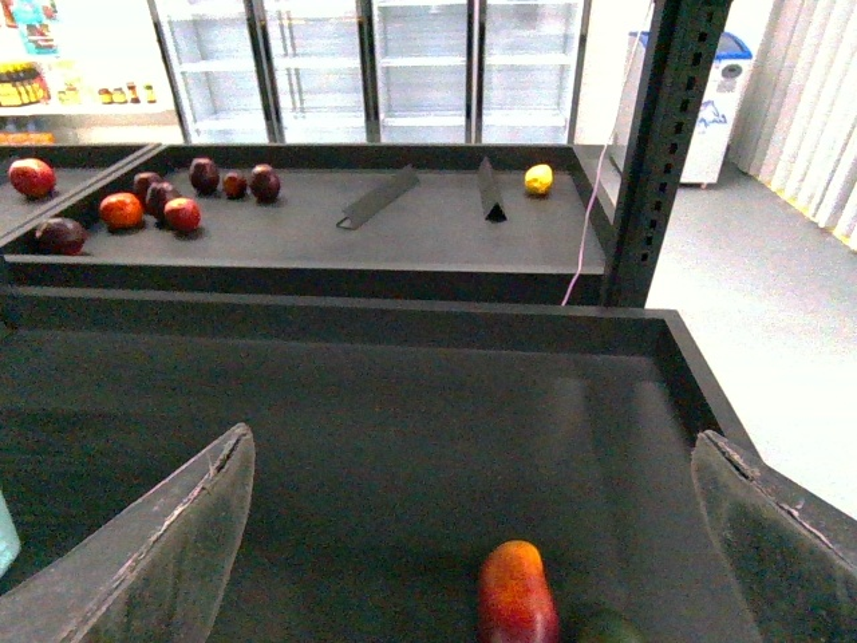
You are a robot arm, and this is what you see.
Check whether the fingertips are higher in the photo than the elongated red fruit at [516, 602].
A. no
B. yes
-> B
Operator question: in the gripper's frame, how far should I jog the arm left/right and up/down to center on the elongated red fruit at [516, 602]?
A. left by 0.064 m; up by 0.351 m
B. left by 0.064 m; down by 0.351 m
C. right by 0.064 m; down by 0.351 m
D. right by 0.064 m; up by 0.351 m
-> C
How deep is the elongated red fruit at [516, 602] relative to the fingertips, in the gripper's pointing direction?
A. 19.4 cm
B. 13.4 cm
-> A
